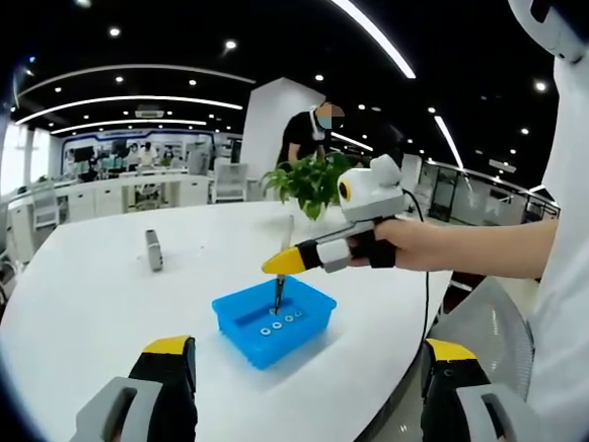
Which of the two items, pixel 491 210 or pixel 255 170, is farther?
pixel 491 210

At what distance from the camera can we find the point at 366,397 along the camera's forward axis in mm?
192

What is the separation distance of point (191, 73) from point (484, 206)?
7169mm

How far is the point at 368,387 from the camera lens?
0.208 meters

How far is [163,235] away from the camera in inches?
25.15

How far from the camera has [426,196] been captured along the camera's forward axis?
4905mm

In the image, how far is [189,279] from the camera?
0.420m

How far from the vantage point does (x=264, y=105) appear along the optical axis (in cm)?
320.7

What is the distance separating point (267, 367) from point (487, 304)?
1.207 ft

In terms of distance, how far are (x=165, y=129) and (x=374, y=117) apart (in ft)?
17.124

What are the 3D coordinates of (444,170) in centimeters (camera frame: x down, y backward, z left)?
(-141.1, -451.2, -388.2)

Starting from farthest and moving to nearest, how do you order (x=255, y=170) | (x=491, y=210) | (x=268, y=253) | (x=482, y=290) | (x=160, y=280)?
1. (x=491, y=210)
2. (x=255, y=170)
3. (x=268, y=253)
4. (x=160, y=280)
5. (x=482, y=290)

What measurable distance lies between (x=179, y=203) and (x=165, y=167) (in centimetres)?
290.4

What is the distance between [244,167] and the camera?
2.984m

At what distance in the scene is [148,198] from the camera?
3696 millimetres

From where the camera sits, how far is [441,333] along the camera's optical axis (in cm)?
29.7

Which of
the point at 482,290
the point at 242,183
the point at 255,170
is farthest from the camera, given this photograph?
the point at 255,170

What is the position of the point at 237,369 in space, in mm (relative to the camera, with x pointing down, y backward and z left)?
(194, -227, 80)

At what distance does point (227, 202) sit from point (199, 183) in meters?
0.494

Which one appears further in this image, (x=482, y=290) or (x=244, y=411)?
(x=482, y=290)

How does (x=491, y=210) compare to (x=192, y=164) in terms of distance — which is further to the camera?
(x=491, y=210)

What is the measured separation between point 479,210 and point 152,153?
8.369 m

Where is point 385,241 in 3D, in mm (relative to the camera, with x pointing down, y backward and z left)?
(23, -231, -105)
